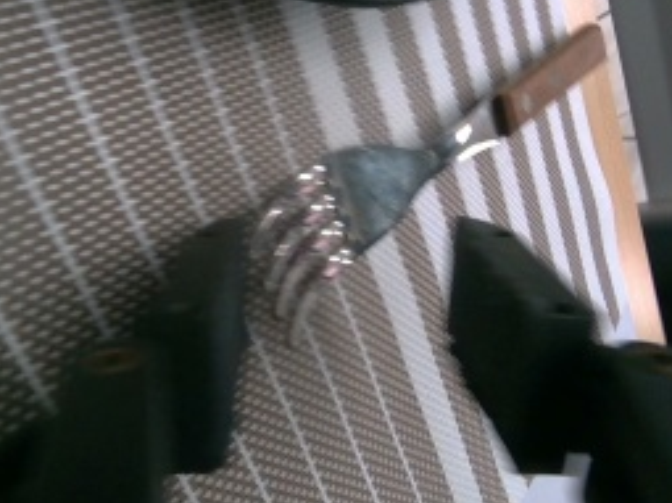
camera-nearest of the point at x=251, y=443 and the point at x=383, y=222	the point at x=251, y=443
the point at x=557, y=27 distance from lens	21.1 cm
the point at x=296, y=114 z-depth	11.5 cm
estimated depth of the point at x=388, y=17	13.7 cm
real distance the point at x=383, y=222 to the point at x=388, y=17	5.0 cm
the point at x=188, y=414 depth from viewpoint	6.8 cm
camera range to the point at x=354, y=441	13.1 cm
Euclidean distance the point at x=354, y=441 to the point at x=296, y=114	7.3 cm
